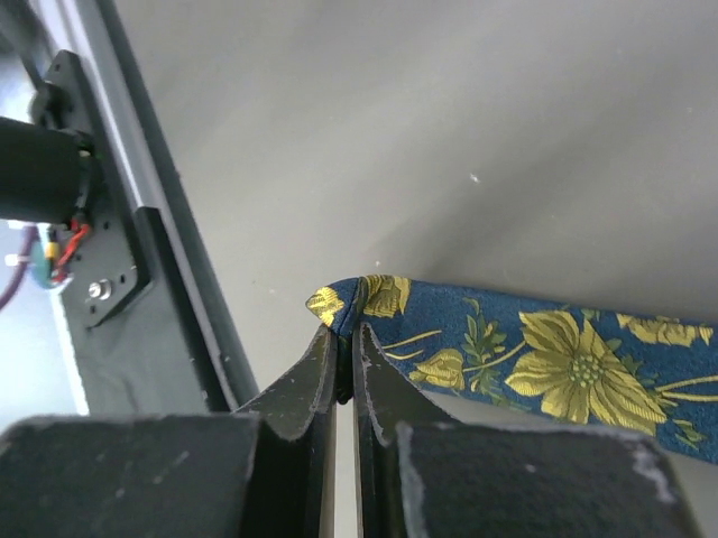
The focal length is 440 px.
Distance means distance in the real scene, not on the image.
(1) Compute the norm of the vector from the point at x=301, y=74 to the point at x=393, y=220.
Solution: 3.5 inches
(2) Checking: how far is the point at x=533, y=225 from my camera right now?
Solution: 5.9 inches
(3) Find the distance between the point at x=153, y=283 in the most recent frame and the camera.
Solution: 10.6 inches
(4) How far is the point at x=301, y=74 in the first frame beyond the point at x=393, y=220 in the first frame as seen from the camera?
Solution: 1.1 inches
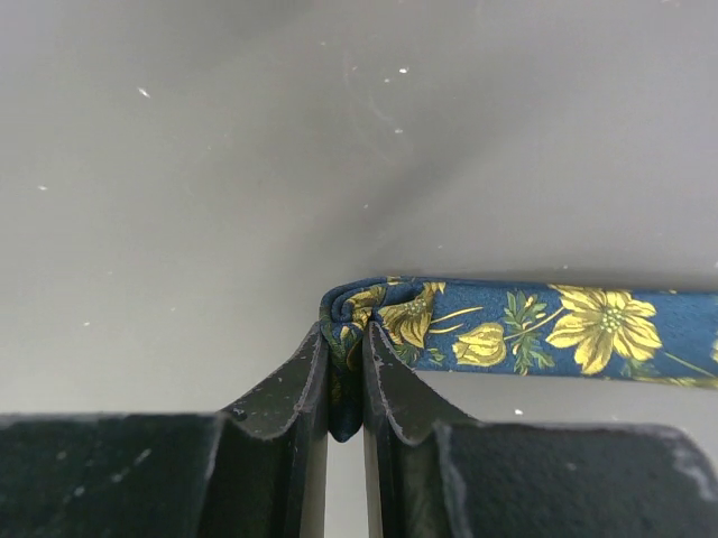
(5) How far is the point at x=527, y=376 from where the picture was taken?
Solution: 7.4 inches
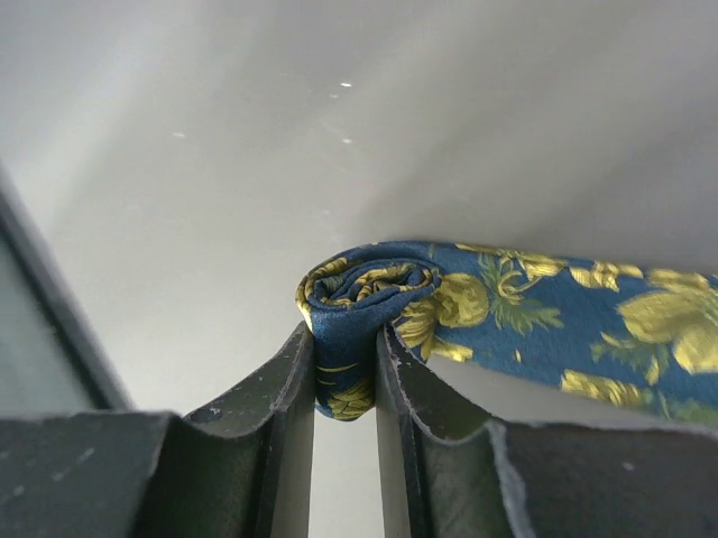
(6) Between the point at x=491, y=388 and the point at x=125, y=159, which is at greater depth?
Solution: the point at x=125, y=159
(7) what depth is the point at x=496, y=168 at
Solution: 5.9 inches
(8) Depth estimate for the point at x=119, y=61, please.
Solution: 8.8 inches
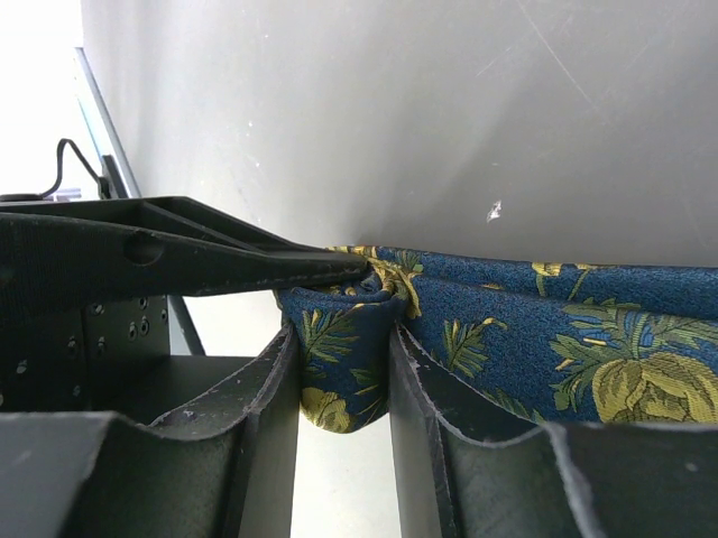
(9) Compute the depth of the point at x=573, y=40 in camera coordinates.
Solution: 3.8 inches
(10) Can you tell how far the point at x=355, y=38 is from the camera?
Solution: 6.0 inches
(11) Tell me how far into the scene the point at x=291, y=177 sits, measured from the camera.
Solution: 8.1 inches
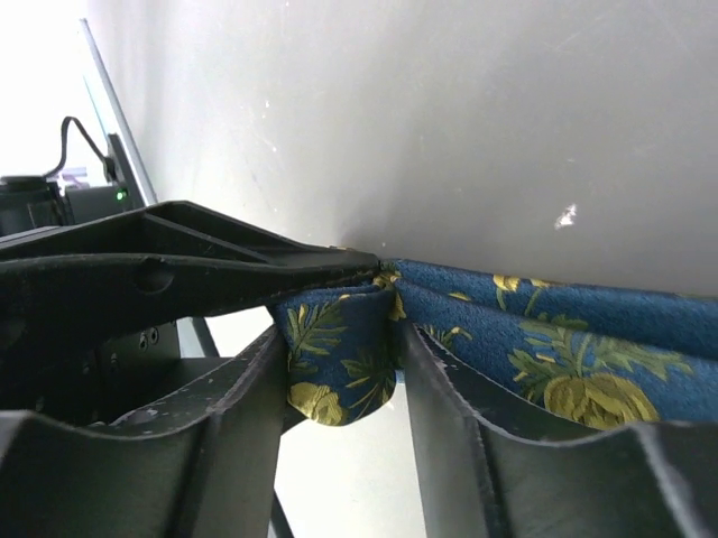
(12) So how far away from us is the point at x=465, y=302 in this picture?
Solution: 4.7 inches
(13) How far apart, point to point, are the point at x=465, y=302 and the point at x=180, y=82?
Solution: 11.0 inches
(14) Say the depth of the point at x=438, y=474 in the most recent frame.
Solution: 3.7 inches
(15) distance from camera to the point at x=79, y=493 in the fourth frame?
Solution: 1.2 inches
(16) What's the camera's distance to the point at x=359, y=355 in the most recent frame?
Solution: 5.2 inches
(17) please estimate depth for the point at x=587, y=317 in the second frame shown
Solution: 6.6 inches
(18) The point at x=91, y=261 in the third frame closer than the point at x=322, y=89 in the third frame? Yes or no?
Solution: no
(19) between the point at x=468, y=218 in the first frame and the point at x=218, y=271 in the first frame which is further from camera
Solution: the point at x=218, y=271 in the first frame
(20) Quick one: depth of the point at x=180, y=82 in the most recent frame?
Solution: 12.0 inches
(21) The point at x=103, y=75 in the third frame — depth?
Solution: 9.1 inches
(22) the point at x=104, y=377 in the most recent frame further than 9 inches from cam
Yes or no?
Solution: no
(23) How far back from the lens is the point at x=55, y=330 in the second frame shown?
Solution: 6.6 inches
